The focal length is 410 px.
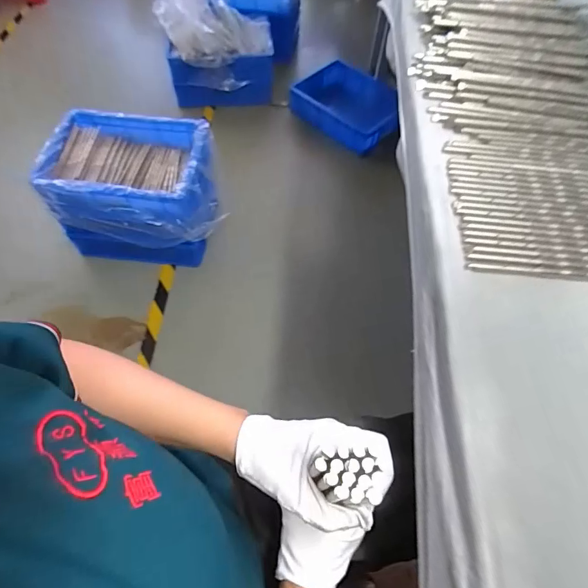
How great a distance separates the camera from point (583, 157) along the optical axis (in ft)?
1.600

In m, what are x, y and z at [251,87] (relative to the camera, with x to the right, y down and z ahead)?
(-0.165, -0.796, 1.583)

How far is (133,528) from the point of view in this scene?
20.1 centimetres

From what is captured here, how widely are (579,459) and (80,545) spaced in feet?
1.143

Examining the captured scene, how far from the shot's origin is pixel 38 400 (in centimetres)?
21.1

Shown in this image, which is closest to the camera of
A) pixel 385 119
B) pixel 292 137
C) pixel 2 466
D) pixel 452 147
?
pixel 2 466

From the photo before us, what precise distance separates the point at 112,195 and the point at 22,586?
40.55 inches

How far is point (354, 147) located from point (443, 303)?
1.259 m

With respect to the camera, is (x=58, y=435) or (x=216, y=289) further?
(x=216, y=289)

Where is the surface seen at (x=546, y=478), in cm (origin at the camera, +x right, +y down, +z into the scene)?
(19.4, 14.1, 31.6)

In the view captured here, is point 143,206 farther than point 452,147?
Yes

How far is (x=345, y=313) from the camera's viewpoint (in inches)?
42.58

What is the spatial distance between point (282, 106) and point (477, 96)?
1.242 m

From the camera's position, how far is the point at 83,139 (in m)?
1.142

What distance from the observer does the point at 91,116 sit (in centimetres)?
113.6

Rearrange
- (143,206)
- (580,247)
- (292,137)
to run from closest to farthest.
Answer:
(580,247), (143,206), (292,137)

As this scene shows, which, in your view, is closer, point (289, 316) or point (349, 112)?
point (289, 316)

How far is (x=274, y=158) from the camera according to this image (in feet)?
5.407

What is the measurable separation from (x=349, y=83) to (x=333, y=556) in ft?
5.265

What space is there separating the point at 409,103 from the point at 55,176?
34.99 inches

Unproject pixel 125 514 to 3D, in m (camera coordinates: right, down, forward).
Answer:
(-0.083, 0.108, 0.201)

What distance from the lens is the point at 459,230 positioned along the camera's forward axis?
433 mm

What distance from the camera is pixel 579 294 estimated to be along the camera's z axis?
0.396 metres
